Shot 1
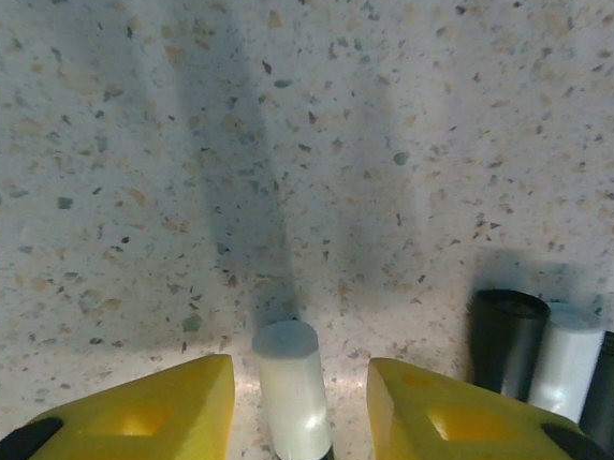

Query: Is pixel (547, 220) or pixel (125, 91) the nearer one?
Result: Pixel (125, 91).
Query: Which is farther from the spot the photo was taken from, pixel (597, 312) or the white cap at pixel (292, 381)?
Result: Pixel (597, 312).
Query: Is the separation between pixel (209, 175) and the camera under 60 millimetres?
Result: No.
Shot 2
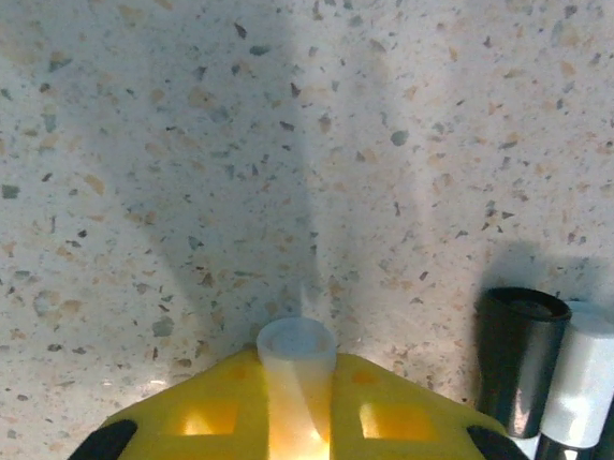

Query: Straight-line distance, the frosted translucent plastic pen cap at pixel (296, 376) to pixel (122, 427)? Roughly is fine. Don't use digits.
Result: Thirty-two millimetres.
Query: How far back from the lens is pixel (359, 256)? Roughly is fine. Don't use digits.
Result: Ninety millimetres.
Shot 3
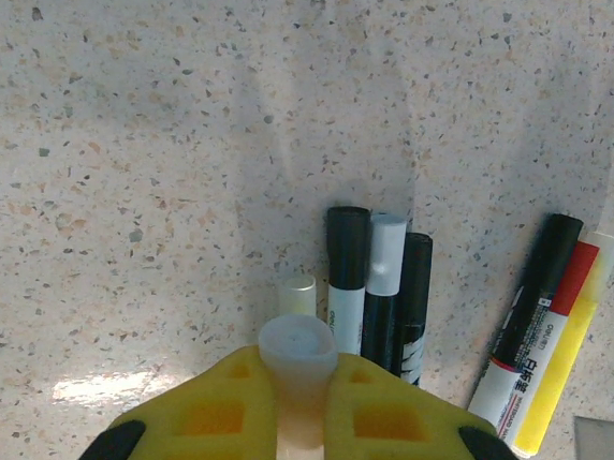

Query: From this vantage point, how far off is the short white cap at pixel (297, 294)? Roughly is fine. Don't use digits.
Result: One hundred sixty-two millimetres.
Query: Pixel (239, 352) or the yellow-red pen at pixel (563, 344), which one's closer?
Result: Pixel (239, 352).
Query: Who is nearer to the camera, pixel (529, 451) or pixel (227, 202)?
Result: Pixel (227, 202).
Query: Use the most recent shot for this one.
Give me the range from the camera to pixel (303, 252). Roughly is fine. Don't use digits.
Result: One hundred seventy millimetres.
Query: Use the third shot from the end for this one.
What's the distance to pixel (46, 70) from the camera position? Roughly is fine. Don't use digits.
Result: Seventy-eight millimetres.
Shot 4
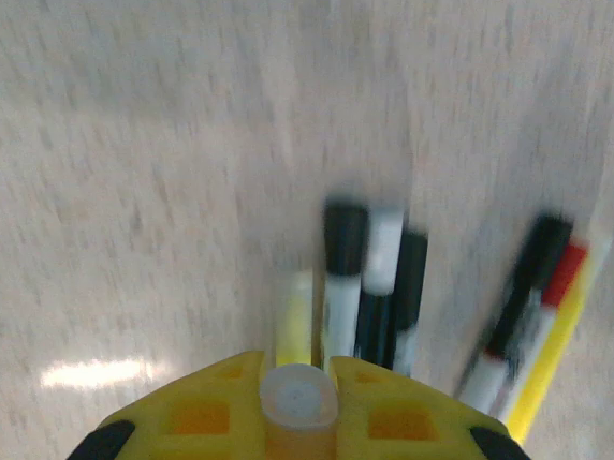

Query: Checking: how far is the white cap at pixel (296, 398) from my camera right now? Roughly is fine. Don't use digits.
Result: Seventy-one millimetres.
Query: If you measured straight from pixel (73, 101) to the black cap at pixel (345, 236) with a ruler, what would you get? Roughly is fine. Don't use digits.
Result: One hundred four millimetres.
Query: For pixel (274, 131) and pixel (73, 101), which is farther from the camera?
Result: Pixel (274, 131).
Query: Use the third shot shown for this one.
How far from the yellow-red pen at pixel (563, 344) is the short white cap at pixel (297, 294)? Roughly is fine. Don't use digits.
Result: One hundred fifty-nine millimetres.
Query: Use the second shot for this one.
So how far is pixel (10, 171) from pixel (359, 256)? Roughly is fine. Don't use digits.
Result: Sixty-nine millimetres.
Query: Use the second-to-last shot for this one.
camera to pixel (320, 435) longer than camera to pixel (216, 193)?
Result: No.
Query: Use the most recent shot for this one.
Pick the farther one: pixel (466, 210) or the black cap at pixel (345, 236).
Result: Pixel (466, 210).
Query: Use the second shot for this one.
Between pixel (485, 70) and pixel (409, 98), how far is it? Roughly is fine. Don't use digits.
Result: Sixteen millimetres.
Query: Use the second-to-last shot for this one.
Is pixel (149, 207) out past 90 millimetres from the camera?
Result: Yes.
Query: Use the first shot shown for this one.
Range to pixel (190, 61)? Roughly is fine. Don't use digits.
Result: Eighty-three millimetres.
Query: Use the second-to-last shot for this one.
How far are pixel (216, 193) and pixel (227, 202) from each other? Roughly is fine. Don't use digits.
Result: Five millimetres.
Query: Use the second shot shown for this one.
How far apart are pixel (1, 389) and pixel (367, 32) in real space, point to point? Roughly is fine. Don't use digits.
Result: One hundred four millimetres.
